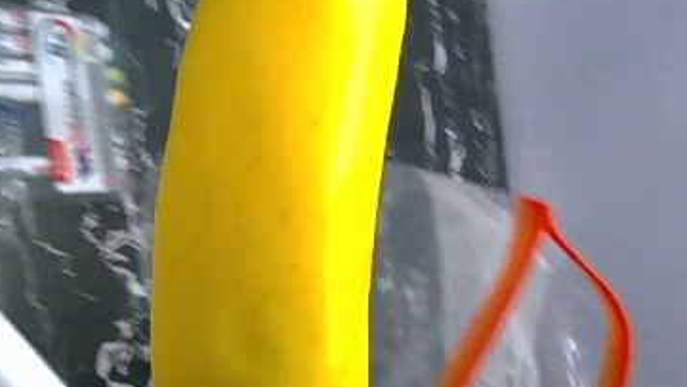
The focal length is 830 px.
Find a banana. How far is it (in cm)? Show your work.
Location: (289, 61)
Edges: (155, 223), (372, 236)
Apparent size = √((372 - 155)² + (236 - 223)²) = 217 px
True size ≈ 3.4 cm
Depth = focal length · true size / apparent size = 830 · 3.4 / 217 = 13.0 cm
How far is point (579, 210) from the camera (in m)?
0.85
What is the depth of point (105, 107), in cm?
44.7
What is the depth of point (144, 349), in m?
0.48
